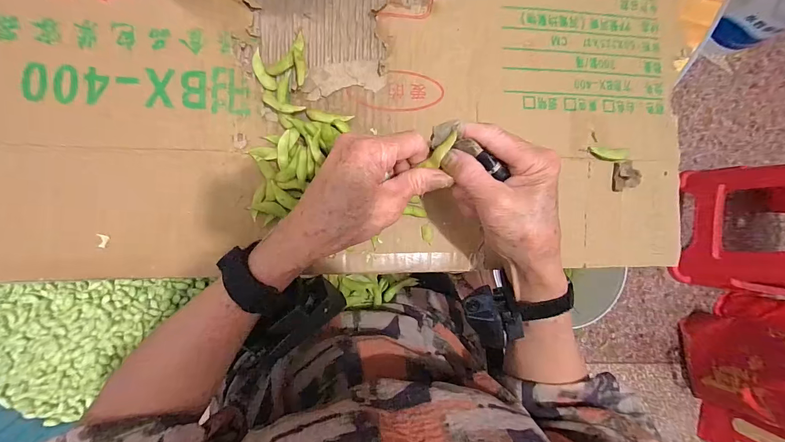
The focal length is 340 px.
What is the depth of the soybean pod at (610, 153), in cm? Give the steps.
Edges: (587, 150), (629, 155)
Physical size ≈ 4.4 cm
Size in pixels = sqrt((629 - 587)^2 + (155 - 150)^2) = 42 px
Distance from the camera = focal length * physical size / size in pixels = 340 * 4.4 / 42 = 35.6 cm
